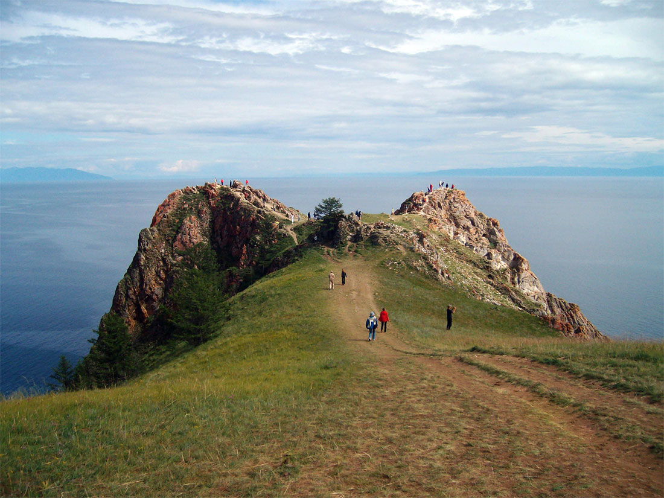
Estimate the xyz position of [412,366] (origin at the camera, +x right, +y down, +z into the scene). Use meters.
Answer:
(3.38, 4.94, 16.83)

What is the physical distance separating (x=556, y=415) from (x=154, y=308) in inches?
2246

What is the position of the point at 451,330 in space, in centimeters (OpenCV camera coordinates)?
(782, 534, 2628)

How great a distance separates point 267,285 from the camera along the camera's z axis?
37625 millimetres

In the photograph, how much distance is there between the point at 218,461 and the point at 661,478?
29.8 ft

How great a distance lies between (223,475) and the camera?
8.68 metres

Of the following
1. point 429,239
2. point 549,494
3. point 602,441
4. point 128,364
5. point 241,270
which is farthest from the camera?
point 241,270

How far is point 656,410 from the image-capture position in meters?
9.90

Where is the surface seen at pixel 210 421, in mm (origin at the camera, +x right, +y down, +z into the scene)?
(-3467, 4904, 11422)

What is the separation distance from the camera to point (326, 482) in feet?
27.5

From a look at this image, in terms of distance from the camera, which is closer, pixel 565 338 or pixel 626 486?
pixel 626 486

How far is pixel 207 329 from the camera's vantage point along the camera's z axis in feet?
99.6

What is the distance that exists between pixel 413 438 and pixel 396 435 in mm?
439

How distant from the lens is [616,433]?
9.36 metres

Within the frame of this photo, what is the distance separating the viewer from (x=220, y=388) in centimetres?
1475

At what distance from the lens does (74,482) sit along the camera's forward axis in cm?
805

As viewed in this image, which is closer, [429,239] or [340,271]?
[340,271]

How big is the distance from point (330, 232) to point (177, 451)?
3949 cm

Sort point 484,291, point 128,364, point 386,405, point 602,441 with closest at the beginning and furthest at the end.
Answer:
point 602,441
point 386,405
point 128,364
point 484,291

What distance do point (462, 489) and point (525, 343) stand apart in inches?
515

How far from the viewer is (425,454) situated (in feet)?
30.7

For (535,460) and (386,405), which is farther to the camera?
(386,405)

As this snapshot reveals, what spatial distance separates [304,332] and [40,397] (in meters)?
13.7
